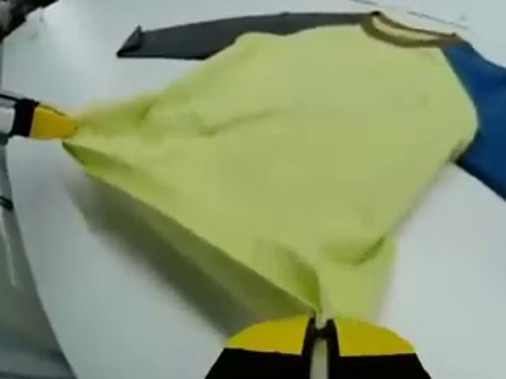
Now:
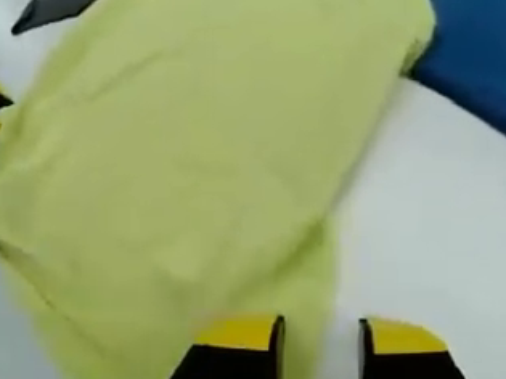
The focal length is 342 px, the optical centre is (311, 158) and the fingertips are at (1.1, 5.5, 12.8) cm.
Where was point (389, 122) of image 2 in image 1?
[434, 194]
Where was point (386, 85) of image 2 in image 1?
[435, 168]
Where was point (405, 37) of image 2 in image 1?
[454, 135]
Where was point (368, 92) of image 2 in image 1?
[421, 171]
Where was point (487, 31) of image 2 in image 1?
out of view
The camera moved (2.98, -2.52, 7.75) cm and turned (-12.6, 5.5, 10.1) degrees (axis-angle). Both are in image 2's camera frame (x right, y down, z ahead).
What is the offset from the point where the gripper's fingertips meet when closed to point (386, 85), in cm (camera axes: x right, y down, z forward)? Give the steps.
Same point in image 1: (435, 168)
Lens distortion: too large to triangulate
Estimated depth ≈ 17.5 cm
Right of the camera ≈ 3.9 cm
Down from the camera ≈ -3.9 cm
Offset = (right, down, depth) − fingertips = (3.9, -3.9, 17.5) − (1.1, 5.5, 12.8) = (2.8, -9.4, 4.7) cm
Would closing now pinch that exact spot? no
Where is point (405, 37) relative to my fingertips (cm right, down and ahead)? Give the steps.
Same point in image 1: (454, 135)
Lens distortion: too large to triangulate
Estimated depth ≈ 18.6 cm
Right of the camera ≈ 5.5 cm
Down from the camera ≈ -7.1 cm
Offset = (right, down, depth) − fingertips = (5.5, -7.1, 18.6) − (1.1, 5.5, 12.8) = (4.4, -12.6, 5.8) cm
Would closing now pinch that exact spot? no
